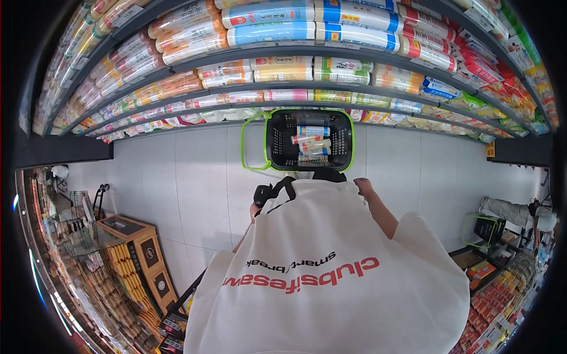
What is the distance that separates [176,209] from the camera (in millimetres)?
1653

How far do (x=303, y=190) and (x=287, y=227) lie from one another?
0.213 m

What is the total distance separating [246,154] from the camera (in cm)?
153.4

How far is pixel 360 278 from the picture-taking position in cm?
18.3

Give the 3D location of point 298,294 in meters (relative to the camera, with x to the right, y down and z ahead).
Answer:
(0.013, 0.158, 0.194)

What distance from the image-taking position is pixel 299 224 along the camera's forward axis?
356 mm

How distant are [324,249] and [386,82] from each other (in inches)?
29.40

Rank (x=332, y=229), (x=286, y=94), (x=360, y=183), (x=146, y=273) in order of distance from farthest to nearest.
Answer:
(x=146, y=273), (x=286, y=94), (x=360, y=183), (x=332, y=229)

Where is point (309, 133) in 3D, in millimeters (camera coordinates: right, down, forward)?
(161, -298, 1346)

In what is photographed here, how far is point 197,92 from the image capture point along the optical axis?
0.785 m

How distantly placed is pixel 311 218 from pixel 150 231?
2.092 meters

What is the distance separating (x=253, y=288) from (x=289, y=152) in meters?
1.258

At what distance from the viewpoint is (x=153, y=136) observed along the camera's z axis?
156.3 centimetres

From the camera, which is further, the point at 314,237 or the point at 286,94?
the point at 286,94

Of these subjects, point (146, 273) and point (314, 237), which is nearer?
point (314, 237)

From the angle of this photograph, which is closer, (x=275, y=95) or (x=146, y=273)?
(x=275, y=95)

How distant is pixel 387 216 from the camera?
0.468 meters

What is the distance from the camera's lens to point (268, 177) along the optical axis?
1.639m

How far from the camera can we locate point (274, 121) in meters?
1.064

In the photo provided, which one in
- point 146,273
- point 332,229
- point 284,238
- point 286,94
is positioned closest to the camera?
point 332,229

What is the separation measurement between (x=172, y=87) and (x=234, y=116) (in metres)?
0.624

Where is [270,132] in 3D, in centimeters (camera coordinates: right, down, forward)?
(-11.0, -24.3, 108.2)

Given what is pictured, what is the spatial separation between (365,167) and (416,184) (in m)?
0.604
